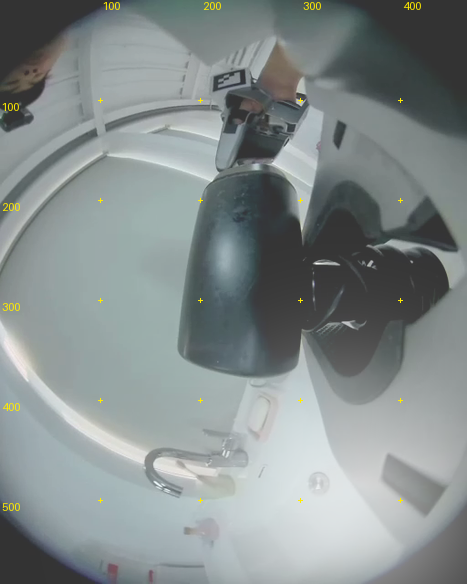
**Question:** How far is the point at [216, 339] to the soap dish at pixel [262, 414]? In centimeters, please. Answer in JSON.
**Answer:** {"value_cm": 42.5}

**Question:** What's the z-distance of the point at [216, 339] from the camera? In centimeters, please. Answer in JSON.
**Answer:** {"value_cm": 7.6}

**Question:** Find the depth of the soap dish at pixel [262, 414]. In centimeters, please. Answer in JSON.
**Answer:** {"value_cm": 32.1}

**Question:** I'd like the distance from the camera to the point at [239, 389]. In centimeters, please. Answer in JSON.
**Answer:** {"value_cm": 49.7}

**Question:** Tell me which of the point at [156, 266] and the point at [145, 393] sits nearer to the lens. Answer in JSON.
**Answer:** {"value": "point at [145, 393]"}

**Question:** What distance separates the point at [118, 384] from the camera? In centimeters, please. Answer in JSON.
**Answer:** {"value_cm": 37.0}

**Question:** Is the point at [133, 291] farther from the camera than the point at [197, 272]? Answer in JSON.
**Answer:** {"value": true}

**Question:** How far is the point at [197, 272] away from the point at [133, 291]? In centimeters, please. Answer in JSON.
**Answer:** {"value_cm": 57.8}

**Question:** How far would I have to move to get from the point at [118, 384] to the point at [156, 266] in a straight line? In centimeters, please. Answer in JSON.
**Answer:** {"value_cm": 51.5}

